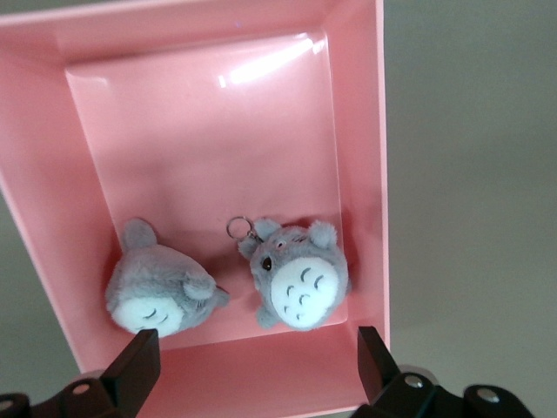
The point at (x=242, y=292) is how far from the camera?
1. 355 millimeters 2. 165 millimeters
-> 1. 355 millimeters
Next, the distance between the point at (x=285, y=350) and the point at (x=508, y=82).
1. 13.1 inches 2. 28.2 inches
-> 1. 13.1 inches
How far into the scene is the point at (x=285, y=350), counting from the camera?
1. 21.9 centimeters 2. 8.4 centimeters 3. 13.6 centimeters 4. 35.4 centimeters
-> 4. 35.4 centimeters
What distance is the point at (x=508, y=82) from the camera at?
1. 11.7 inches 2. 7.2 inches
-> 1. 11.7 inches
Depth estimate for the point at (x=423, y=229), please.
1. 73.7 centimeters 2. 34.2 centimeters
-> 2. 34.2 centimeters
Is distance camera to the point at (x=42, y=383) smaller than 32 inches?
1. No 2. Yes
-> 2. Yes
